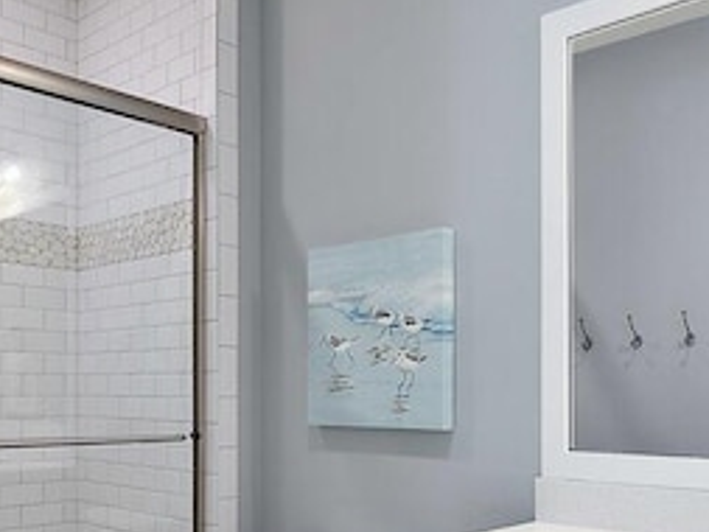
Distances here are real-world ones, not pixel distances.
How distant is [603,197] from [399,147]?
0.64 metres

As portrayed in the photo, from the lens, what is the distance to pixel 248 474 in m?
2.59

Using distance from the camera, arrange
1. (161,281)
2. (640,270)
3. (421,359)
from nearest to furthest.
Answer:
(640,270), (421,359), (161,281)

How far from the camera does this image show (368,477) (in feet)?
7.53

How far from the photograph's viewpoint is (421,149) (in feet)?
7.45

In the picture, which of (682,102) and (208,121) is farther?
(208,121)

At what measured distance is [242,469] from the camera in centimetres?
258

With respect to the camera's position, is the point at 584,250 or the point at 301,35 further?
the point at 301,35

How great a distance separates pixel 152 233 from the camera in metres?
2.59

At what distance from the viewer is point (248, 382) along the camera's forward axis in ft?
8.62

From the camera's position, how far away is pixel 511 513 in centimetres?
195

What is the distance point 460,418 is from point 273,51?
4.30ft

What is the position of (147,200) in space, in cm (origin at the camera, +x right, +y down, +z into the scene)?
(-59, -17, 259)

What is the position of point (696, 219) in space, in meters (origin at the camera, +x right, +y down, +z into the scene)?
(0.69, -0.09, 1.72)

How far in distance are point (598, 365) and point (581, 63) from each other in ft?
2.19

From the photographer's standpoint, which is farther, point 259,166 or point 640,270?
point 259,166

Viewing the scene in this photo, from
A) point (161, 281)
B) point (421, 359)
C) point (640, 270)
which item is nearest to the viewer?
point (640, 270)

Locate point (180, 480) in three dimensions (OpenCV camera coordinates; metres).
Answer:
(-0.50, 0.63, 2.51)

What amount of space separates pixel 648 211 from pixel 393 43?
0.90 m

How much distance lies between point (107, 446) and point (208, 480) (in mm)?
303

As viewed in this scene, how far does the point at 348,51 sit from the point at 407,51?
0.23 metres

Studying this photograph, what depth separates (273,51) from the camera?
2756mm

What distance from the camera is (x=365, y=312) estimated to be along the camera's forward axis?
2.32m
